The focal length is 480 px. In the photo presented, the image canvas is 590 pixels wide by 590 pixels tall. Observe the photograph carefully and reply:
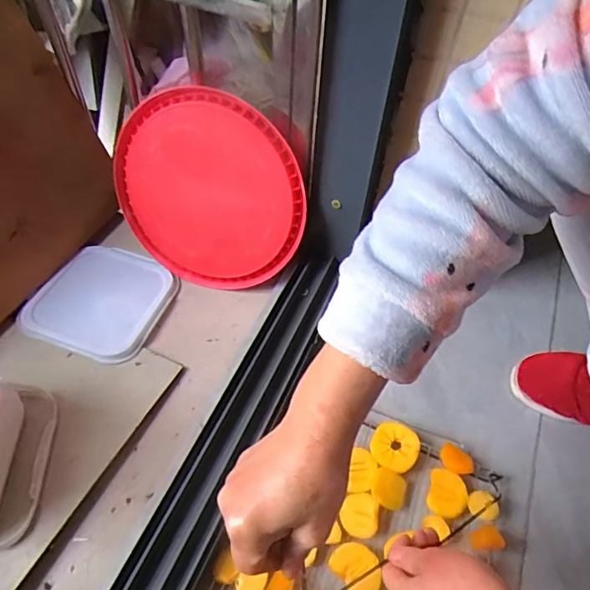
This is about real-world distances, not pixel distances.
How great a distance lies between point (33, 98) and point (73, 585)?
0.659 metres

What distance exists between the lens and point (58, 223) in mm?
770

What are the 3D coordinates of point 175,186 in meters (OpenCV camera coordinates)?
(-0.181, -0.165, 0.735)

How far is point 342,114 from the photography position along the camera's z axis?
2.075 ft

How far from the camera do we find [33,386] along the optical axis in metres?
0.669

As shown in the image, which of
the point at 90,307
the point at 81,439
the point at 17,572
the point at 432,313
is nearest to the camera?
the point at 432,313

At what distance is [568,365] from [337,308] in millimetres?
528

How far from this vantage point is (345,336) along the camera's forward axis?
303 mm

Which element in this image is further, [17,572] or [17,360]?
[17,360]

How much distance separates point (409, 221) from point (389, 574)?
1.071 ft

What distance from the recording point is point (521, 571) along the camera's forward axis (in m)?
0.566

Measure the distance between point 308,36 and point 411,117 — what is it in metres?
0.159

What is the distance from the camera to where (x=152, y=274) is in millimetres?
801

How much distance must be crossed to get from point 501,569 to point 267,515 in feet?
1.365

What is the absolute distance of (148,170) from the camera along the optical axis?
0.726 meters

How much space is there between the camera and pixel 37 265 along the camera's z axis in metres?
0.751

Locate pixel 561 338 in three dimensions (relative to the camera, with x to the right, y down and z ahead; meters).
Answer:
(0.427, 0.069, 0.773)

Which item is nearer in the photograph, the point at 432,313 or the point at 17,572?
the point at 432,313

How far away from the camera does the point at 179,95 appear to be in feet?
2.209

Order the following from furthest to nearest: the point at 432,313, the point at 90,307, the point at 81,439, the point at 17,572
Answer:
the point at 90,307 > the point at 81,439 > the point at 17,572 > the point at 432,313

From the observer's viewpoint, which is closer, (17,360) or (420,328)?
(420,328)

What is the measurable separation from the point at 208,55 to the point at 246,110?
0.167 metres

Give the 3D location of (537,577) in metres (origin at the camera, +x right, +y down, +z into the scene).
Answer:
(0.284, 0.329, 0.564)
